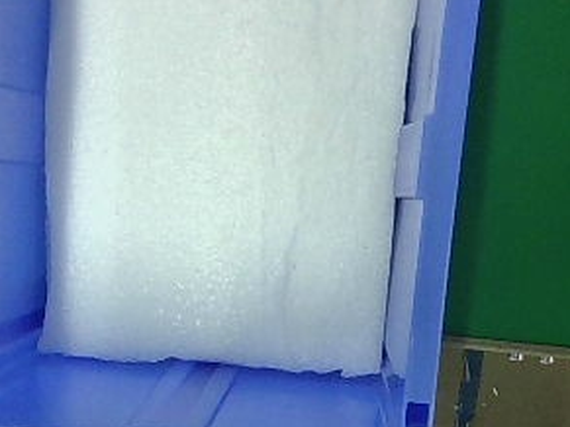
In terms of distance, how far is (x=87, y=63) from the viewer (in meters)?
0.435

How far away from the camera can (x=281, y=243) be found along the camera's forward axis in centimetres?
43.3

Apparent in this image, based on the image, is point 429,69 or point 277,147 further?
point 277,147

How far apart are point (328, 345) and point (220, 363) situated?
0.054 m

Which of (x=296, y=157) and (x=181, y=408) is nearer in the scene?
(x=181, y=408)

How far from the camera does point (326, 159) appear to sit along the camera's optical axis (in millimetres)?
431

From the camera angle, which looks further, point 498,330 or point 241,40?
point 241,40

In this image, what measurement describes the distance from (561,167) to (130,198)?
197 mm

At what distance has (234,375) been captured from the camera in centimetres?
42.7

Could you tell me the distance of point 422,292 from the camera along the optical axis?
1.067 ft

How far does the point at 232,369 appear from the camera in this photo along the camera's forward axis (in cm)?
43.6

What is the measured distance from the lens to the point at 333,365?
0.435m

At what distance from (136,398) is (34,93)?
0.150 m

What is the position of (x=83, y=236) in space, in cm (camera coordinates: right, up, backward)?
(-9.6, -1.1, -43.7)

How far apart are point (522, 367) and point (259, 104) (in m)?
0.189

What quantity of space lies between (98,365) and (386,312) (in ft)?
0.458

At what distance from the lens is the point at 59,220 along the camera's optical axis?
1.432 ft

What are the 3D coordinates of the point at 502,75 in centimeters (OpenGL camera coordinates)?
(9.1, 5.8, -38.7)

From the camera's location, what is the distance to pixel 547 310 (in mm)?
388

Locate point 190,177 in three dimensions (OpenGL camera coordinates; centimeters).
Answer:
(-4.4, 1.7, -43.4)

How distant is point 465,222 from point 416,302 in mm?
75
